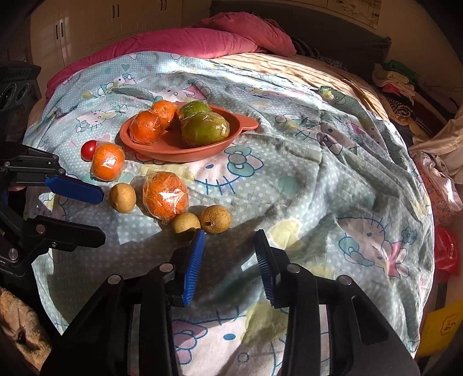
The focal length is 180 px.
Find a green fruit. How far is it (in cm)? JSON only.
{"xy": [205, 128], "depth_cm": 16.4}
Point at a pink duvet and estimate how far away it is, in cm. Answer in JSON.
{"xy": [216, 43], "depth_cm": 54.2}
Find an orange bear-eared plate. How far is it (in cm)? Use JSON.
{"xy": [176, 153], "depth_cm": 14.3}
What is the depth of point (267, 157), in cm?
17.2
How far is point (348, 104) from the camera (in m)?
0.319
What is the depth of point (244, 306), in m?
0.091
